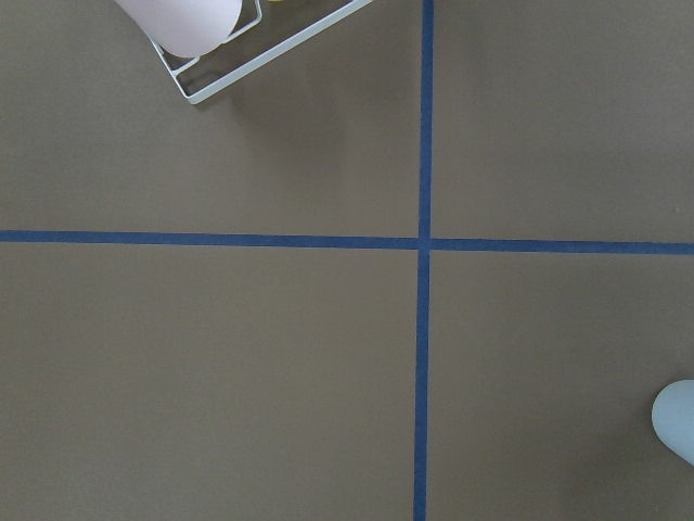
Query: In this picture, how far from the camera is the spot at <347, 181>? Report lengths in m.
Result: About 0.430 m.
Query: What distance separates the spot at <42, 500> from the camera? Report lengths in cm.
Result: Depth: 41.9 cm.
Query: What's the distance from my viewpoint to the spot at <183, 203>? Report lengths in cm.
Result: It's about 43.6 cm away.
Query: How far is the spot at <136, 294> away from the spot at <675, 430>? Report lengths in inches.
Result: Just about 17.2 in.
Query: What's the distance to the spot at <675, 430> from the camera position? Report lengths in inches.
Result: The camera is 14.6 in from the spot at <675, 430>.
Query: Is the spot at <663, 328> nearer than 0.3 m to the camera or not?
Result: No.
